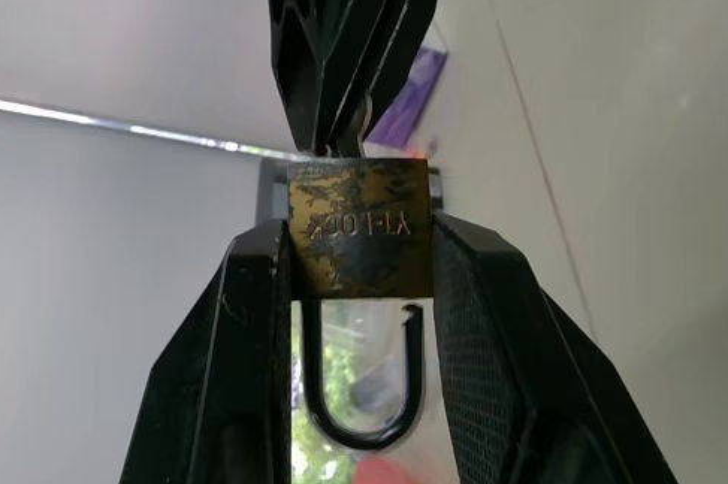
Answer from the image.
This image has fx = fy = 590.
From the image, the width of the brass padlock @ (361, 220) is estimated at 1 in.
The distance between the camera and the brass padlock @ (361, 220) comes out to 4 in.
